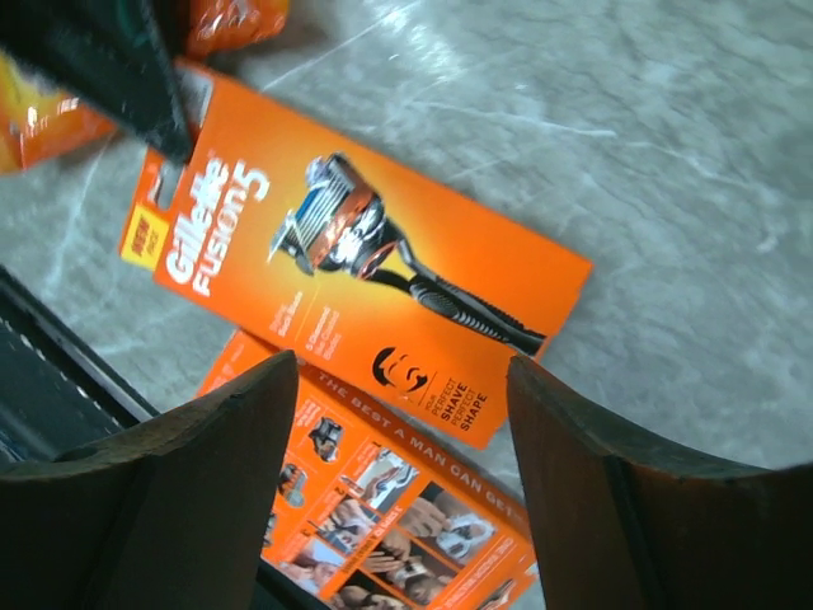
<question>From the fingertips, how far forward (along the gripper axis) is the orange pack at [343, 257]? Roughly is fine.</question>
<answer>3 in</answer>
<question>does the gripper need to shift right to line up with the orange pack at [343, 257]
1) Yes
2) No</question>
<answer>2) No</answer>
